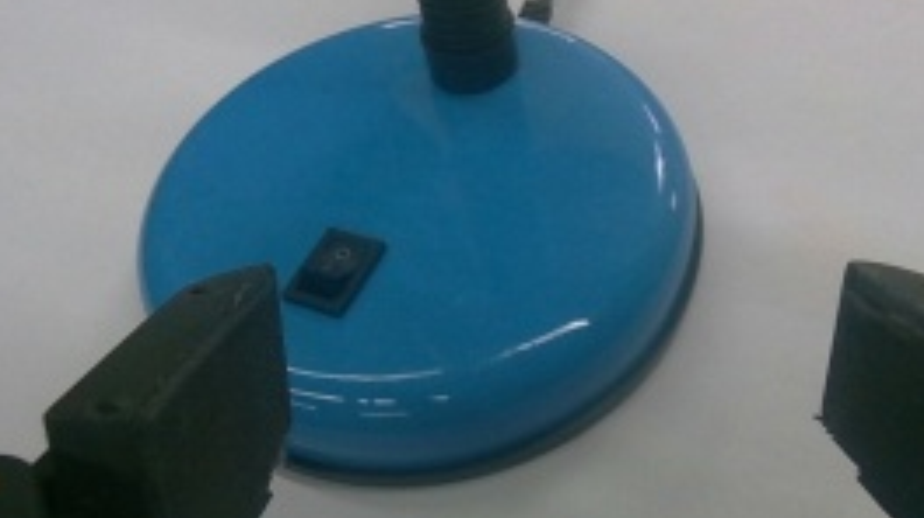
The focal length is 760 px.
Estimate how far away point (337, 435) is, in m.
0.156
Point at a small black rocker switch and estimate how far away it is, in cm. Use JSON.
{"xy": [337, 271], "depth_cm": 16.6}
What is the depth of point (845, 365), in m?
0.096
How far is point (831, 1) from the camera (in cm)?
24.6
